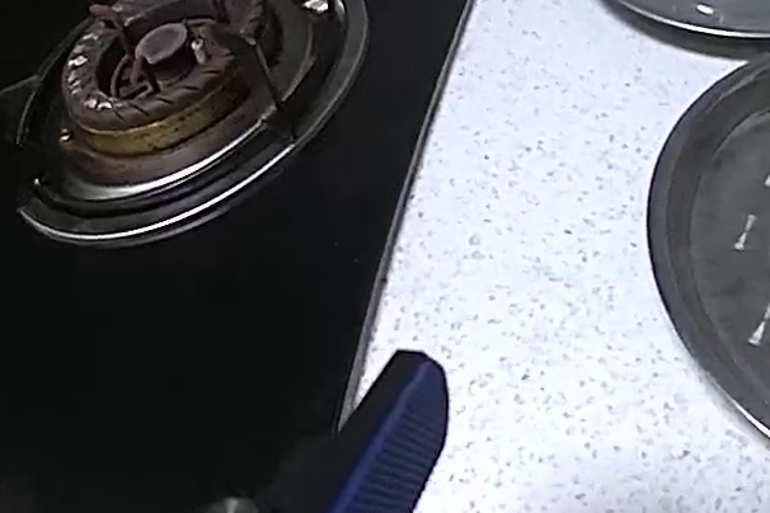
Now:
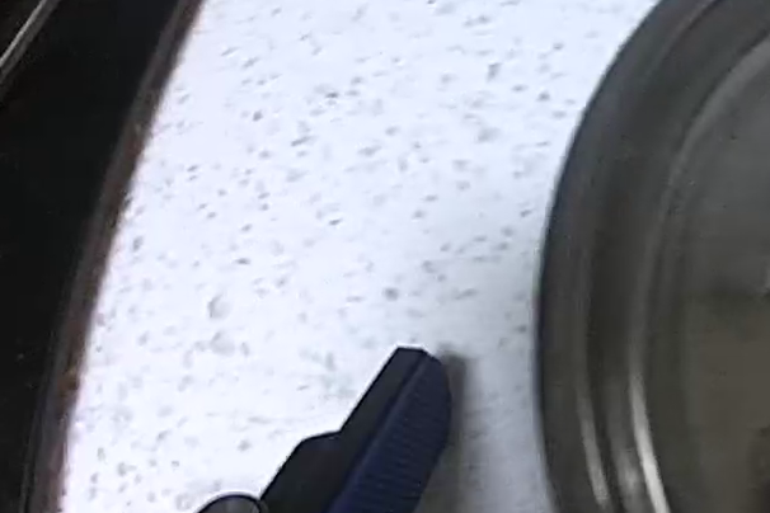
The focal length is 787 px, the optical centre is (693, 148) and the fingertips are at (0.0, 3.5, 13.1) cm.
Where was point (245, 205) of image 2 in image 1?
[486, 196]
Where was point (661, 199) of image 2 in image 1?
[698, 187]
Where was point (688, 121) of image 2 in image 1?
[709, 157]
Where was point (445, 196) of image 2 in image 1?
[592, 192]
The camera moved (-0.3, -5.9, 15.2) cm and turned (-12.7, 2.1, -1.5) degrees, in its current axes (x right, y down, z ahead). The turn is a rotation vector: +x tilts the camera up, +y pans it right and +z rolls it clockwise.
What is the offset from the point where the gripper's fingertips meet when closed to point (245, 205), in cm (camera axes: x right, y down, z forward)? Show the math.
Same point in image 1: (486, 196)
Lens distortion: too large to triangulate
Estimated depth ≈ 13.2 cm
Right of the camera ≈ -8.5 cm
Down from the camera ≈ 1.1 cm
From the fingertips = (right, down, depth) - fingertips = (-8.5, 1.1, 13.2) - (0.0, 3.5, 13.1) = (-8.5, -2.4, 0.1) cm
Is that point where the fingertips would close? no
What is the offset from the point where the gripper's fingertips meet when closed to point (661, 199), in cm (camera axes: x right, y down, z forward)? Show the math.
Same point in image 1: (698, 187)
Lens distortion: small
With the camera's turn undone = (698, 187) rotated by (12.7, -2.1, 1.5) degrees = (670, 11)
Disparity in y = 11 - 199 = -188 px
Pixels from centre = 11 - 148 = -137 px
Depth = (focal length * move down - pixels from centre * move ahead) / disparity = (787 * (-5.9) - (-137) * 15.2) / (-188) = (-4643.3 - (-2082.4)) / (-188) = -2560.9 / (-188) = 13.6 cm
Right of the camera = (x - centre x) * depth / focal length = (661 - 693) * 13.6 / 787 = -0.6 cm
Down from the camera = (y - centre y) * depth / focal length = (199 - 148) * 13.6 / 787 = 0.9 cm
From the fingertips = (right, down, depth) - fingertips = (-0.6, 0.9, 13.6) - (0.0, 3.5, 13.1) = (-0.6, -2.6, 0.5) cm
Is that point where the fingertips would close? no
